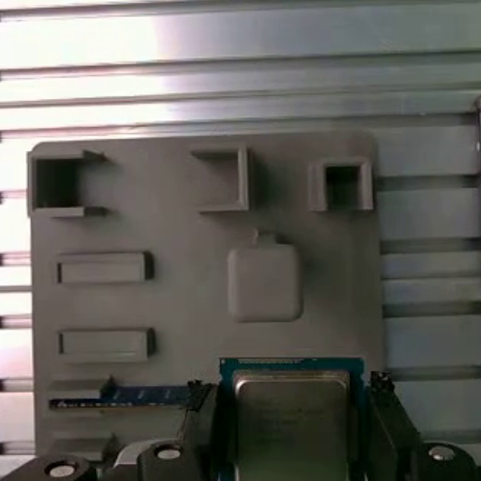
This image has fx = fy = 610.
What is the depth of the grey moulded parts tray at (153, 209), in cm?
38.2
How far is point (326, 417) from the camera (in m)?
0.150
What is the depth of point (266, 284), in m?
0.237
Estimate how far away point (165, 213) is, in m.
0.380
